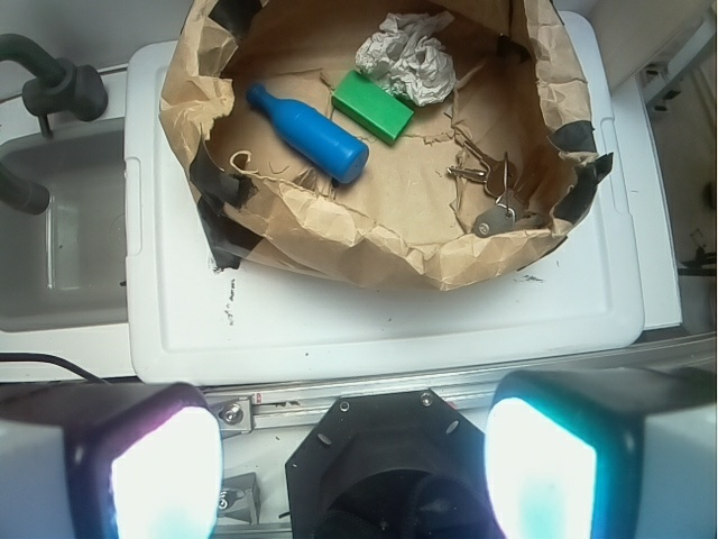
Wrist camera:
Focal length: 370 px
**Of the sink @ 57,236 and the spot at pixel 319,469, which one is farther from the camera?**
Farther: the sink @ 57,236

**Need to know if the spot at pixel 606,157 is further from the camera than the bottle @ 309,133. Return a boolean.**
False

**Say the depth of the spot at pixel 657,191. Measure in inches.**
11.4 inches from the camera.

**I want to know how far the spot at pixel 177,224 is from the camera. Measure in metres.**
Estimated at 0.293 metres.

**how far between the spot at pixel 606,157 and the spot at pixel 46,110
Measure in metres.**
That's roughly 0.417 metres.

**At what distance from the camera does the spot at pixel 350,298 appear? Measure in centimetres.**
The spot at pixel 350,298 sits about 28.6 centimetres away.

